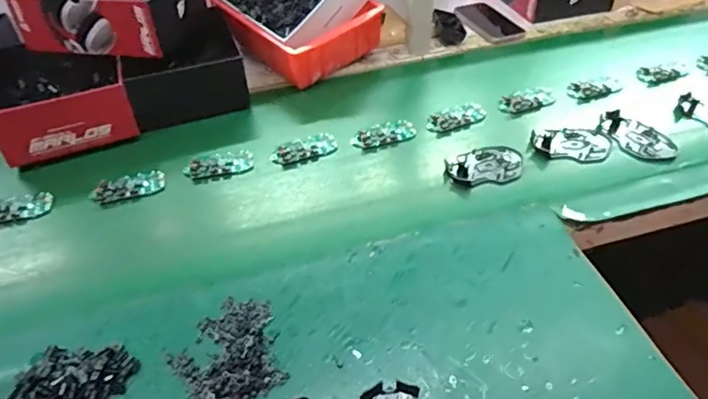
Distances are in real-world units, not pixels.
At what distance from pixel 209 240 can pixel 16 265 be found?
241 mm

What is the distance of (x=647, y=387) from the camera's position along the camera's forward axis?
501 mm

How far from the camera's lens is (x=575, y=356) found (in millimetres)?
529

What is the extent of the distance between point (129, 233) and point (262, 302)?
228 mm

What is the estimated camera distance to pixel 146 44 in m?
0.802

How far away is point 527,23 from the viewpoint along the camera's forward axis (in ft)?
3.382

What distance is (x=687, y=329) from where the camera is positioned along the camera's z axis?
116.5cm

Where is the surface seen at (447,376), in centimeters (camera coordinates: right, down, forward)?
(9.3, 17.6, 51.5)

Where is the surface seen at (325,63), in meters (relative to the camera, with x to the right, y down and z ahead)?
(-0.049, -0.236, 0.896)

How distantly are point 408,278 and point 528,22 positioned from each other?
0.693 meters

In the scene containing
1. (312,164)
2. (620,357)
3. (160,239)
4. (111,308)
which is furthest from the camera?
(312,164)

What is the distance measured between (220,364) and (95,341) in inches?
5.73

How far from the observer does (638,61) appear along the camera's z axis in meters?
0.922

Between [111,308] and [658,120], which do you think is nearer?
[111,308]

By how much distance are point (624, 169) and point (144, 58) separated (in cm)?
74.7

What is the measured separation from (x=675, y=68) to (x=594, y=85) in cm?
16.3

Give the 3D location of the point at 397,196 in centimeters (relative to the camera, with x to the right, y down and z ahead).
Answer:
(6.0, -0.5, 72.0)

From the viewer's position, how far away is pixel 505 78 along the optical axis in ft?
3.034

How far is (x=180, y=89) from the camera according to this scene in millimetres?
807

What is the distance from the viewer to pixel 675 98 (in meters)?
0.848

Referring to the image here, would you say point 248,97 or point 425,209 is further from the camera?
point 248,97

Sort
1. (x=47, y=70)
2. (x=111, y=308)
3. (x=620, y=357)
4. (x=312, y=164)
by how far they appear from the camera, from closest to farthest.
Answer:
(x=620, y=357) < (x=111, y=308) < (x=312, y=164) < (x=47, y=70)

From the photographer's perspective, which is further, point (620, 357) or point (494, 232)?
point (494, 232)
